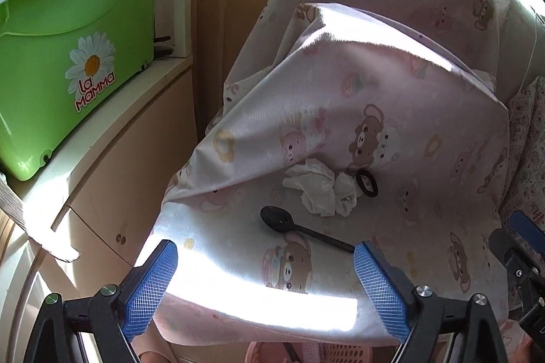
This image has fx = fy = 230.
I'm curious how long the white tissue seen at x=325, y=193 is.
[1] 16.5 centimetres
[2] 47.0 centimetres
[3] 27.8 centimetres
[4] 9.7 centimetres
[4]

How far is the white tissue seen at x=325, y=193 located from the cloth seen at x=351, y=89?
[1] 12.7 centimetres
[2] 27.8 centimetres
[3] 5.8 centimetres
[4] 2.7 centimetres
[1]

